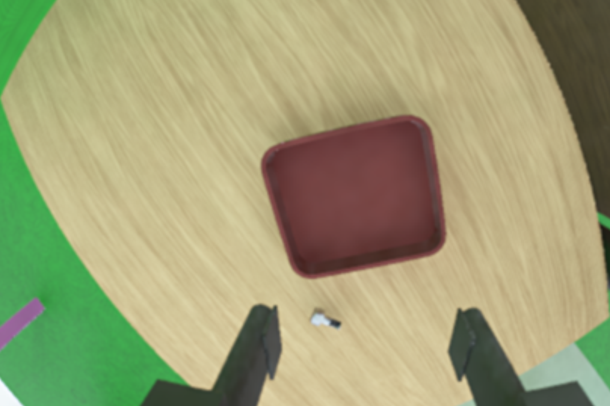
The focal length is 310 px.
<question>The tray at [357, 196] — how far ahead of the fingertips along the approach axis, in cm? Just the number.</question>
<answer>18.0</answer>
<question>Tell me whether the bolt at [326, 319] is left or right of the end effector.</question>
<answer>left</answer>
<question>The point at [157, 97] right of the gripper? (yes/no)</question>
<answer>No</answer>
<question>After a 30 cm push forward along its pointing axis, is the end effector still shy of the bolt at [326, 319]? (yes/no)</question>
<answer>No</answer>
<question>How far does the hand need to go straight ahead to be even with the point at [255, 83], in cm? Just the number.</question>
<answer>18.0</answer>
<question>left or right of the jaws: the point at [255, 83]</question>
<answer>left</answer>
